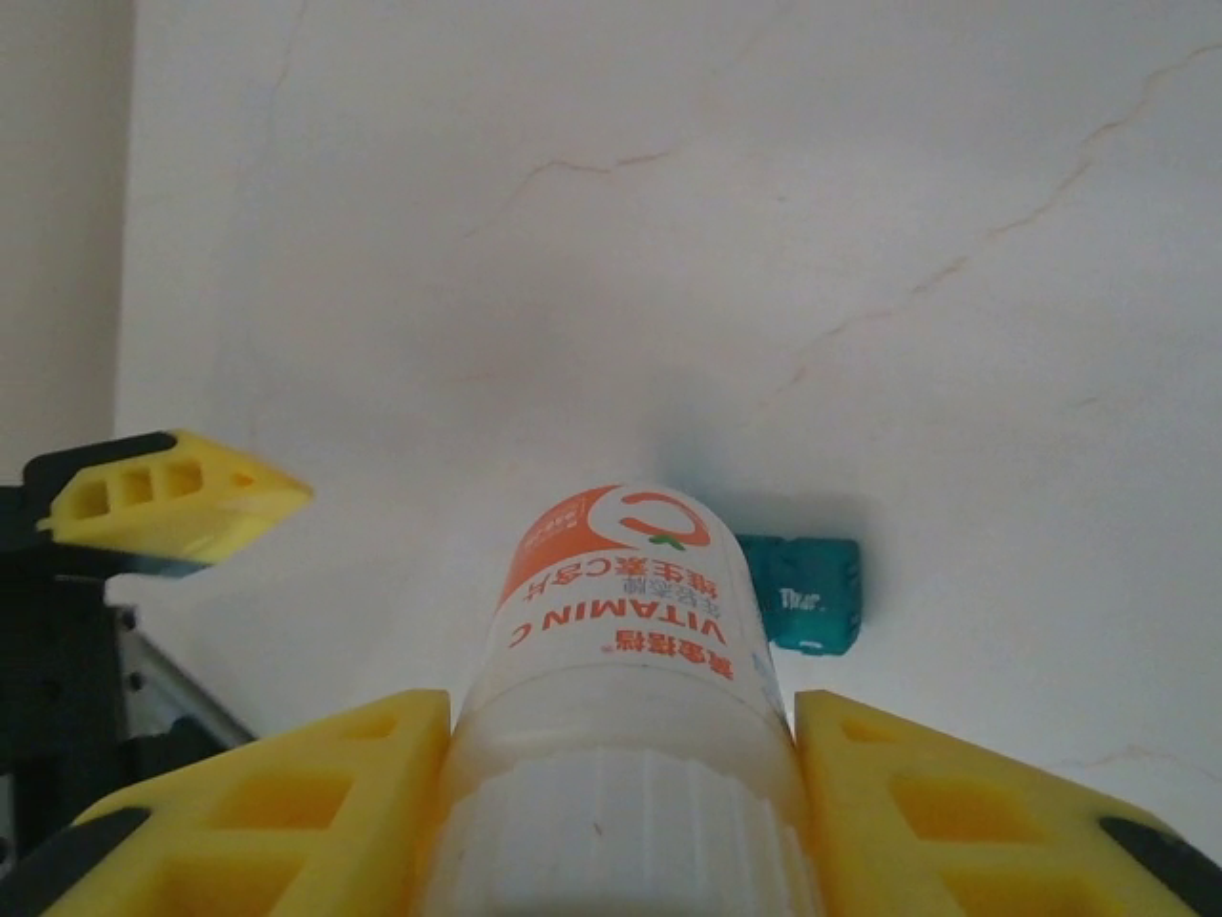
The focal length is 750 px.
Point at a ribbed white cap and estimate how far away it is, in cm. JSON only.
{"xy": [600, 830], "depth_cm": 6.1}
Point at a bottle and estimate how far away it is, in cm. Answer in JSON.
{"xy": [621, 778], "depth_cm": 6.5}
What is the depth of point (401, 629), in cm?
43.0
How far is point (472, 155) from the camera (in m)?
0.370
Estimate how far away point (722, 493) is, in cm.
30.9
